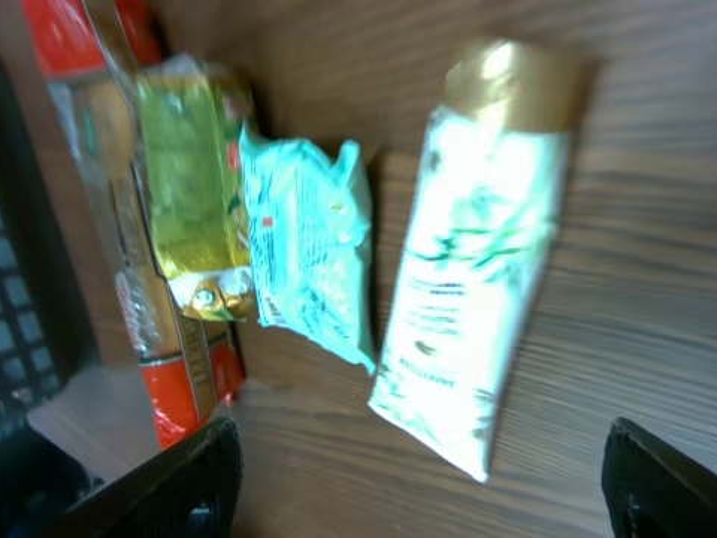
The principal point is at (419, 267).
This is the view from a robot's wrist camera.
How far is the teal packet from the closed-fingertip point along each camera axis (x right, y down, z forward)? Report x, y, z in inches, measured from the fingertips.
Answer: (-2.2, -2.8, 5.8)
